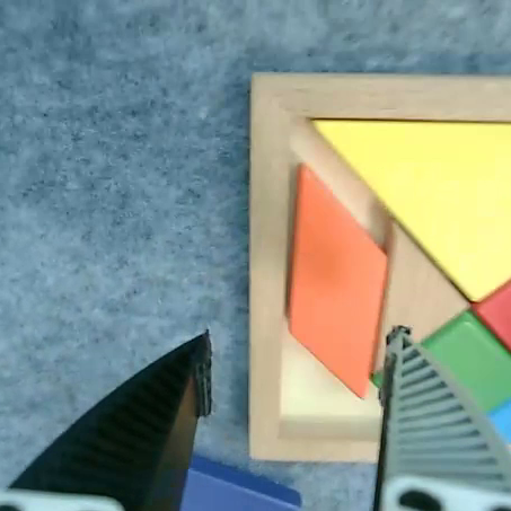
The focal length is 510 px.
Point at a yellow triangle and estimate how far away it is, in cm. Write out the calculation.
Pixel: (489, 194)
Edges: (456, 283), (459, 123)
Size in pixels = √((459 - 456)² + (283 - 123)²) = 160 px
Real size ≈ 4.2 cm
Depth = focal length × real size / size in pixels = 510 × 4.2 / 160 = 13.4 cm
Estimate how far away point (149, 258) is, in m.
0.147
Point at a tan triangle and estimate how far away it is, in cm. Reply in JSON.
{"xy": [421, 299], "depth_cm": 14.1}
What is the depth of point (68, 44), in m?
0.125
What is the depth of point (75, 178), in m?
0.138
